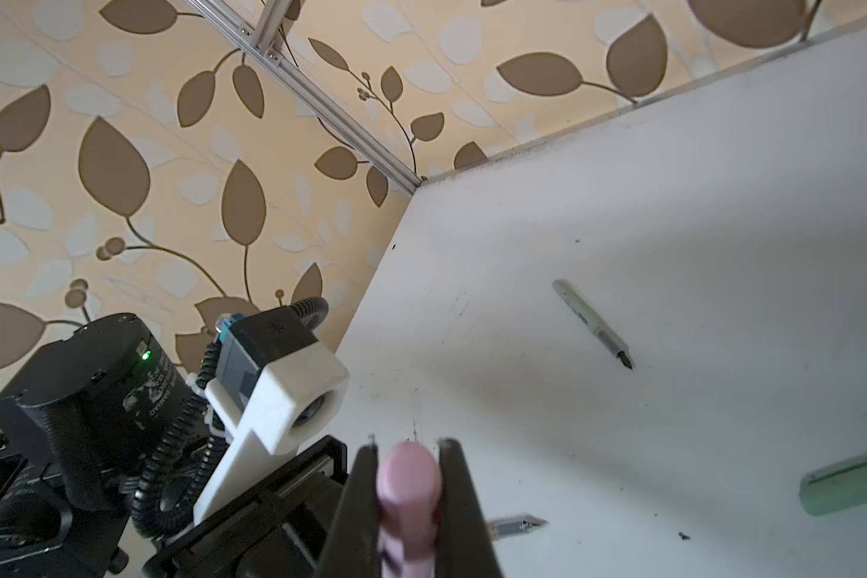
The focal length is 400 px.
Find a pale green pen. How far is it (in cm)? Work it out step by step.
Pixel: (592, 322)
Edge pixels: (554, 280), (634, 365)
Apparent size = sqrt((634 - 554)^2 + (365 - 280)^2) = 117 px
Actual size ≈ 11.4 cm
Distance from the camera = focal length * actual size / apparent size = 400 * 11.4 / 117 = 39.0 cm
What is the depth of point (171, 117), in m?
0.72
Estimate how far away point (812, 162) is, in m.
0.31
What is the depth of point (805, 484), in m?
0.22
